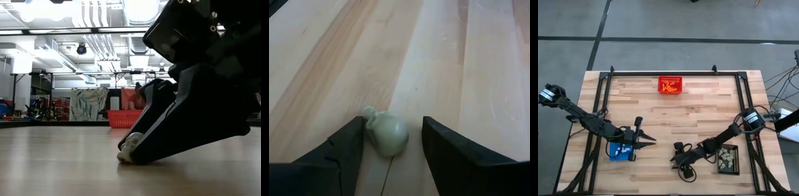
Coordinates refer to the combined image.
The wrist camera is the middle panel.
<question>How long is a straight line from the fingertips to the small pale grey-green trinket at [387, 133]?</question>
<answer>About 1.7 centimetres.</answer>
